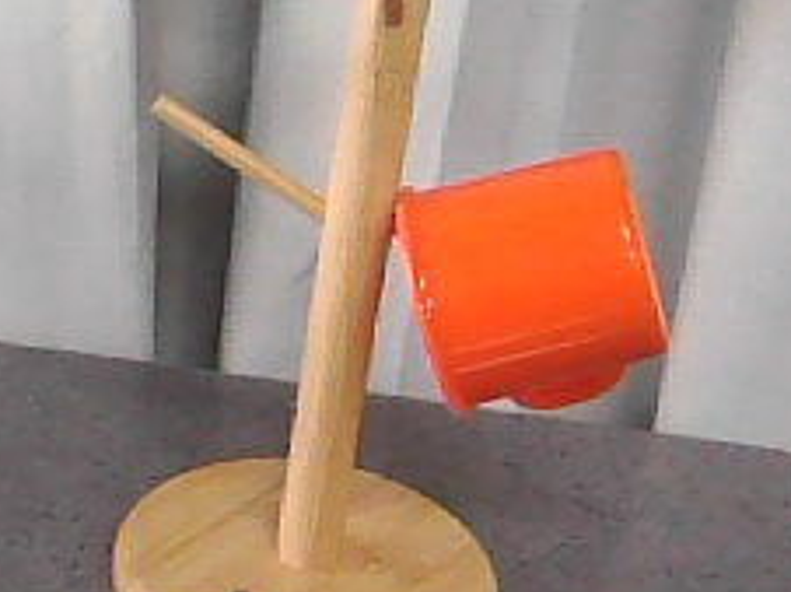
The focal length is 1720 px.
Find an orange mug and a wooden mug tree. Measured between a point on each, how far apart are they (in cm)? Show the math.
Orange mug: at (530, 267), depth ≈ 50.2 cm
Wooden mug tree: at (306, 527), depth ≈ 57.4 cm
Difference across the image ≈ 10.4 cm
Depth difference = 57.4 - 50.2 = 7.2 cm
Total distance = sqrt(difference across the image^2 + depth difference^2) = sqrt(10.4^2 + 7.2^2) = 12.6 cm
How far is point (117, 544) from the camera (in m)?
0.584
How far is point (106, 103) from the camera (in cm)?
67.4
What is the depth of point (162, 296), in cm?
72.6
